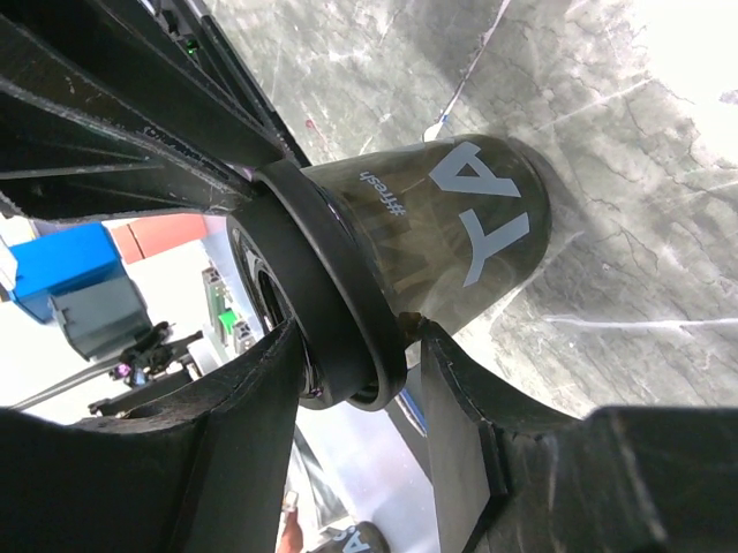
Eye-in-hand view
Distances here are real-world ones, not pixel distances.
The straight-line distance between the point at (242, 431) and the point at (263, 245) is 59 millimetres.
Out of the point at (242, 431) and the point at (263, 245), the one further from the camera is the point at (263, 245).
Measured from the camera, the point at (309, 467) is 1042 millimetres away.
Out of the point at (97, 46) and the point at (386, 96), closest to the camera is the point at (97, 46).
